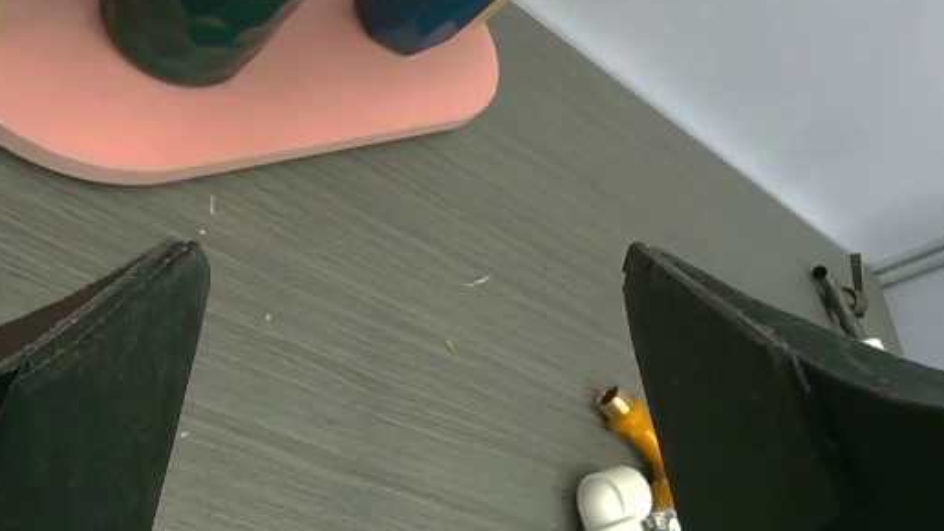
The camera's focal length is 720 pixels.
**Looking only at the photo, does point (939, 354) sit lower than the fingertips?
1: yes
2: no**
1

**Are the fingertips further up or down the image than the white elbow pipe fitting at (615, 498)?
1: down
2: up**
2

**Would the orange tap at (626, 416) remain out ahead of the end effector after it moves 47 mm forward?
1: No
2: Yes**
2

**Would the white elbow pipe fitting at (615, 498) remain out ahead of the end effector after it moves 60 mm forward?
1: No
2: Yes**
1

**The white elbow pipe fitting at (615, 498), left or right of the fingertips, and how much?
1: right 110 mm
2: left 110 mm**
1

